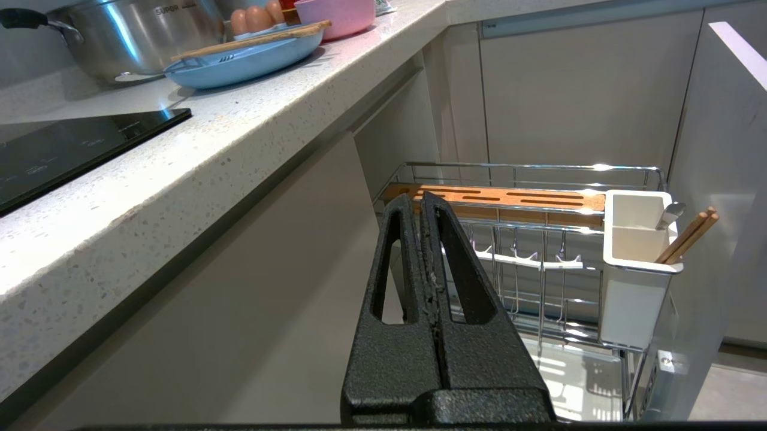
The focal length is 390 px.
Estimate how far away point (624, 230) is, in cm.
51.1
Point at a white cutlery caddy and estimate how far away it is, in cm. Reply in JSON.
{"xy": [637, 277], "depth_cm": 46.3}
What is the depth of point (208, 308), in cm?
29.4
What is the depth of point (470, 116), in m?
0.763
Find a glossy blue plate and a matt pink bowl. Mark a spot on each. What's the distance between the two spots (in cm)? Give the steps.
Glossy blue plate: at (228, 67), depth ≈ 40.5 cm
Matt pink bowl: at (352, 17), depth ≈ 52.9 cm
Difference across the image ≈ 17.0 cm
Depth difference = 52.9 - 40.5 = 12.4 cm
Distance = √(difference across the image² + depth difference²) = √(17.0² + 12.4²) = 21.0 cm
